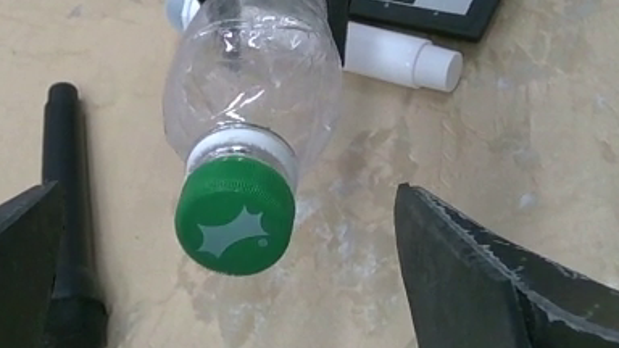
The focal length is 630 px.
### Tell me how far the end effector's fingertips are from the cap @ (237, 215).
About 1cm.

